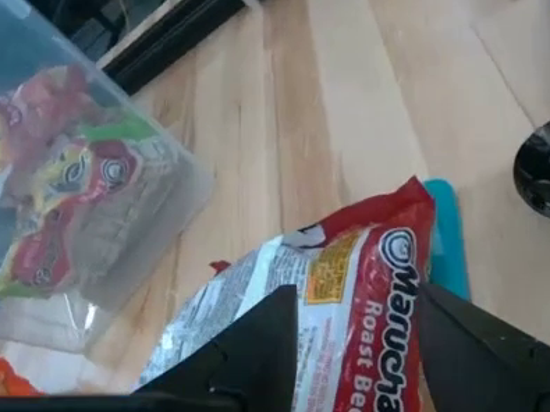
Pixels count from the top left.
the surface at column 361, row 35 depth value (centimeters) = 28
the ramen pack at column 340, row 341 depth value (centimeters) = 13
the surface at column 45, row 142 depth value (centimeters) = 24
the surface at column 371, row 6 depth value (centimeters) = 29
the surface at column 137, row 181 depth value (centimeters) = 28
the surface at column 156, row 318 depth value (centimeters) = 26
